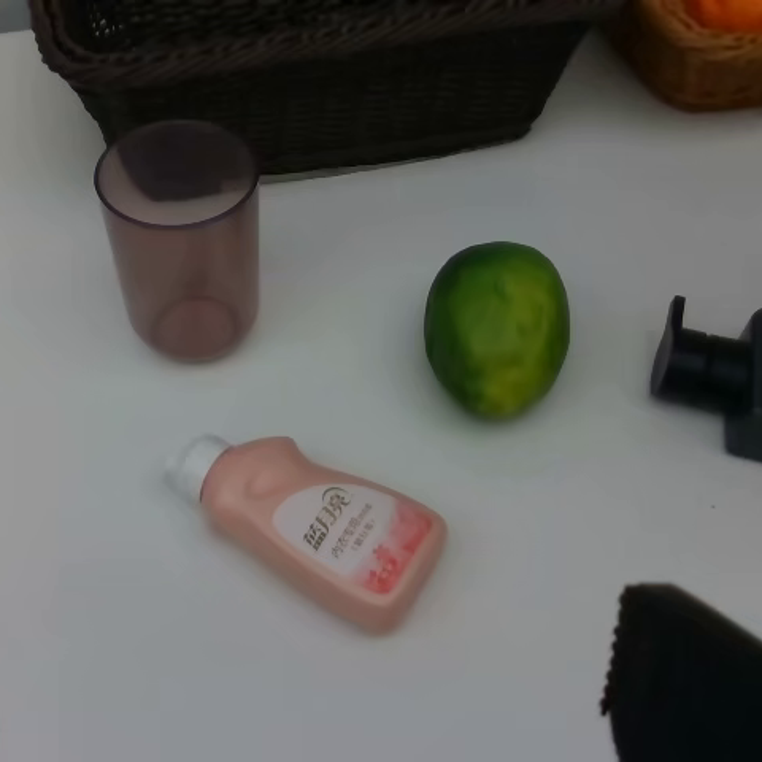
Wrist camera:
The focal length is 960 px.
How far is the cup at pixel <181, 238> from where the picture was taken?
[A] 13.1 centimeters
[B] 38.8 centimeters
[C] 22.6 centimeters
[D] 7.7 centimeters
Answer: [B] 38.8 centimeters
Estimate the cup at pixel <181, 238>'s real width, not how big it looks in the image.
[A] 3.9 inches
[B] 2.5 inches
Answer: [B] 2.5 inches
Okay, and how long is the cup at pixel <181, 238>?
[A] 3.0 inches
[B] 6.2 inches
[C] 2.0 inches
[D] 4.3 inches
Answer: [D] 4.3 inches
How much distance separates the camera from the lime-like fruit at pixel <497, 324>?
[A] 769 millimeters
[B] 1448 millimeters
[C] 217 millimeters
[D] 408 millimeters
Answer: [D] 408 millimeters
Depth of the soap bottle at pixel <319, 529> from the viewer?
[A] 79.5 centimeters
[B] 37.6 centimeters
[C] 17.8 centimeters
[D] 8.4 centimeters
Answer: [B] 37.6 centimeters
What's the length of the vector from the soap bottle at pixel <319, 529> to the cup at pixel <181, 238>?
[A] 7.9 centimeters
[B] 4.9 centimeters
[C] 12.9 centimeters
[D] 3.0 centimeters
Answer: [C] 12.9 centimeters
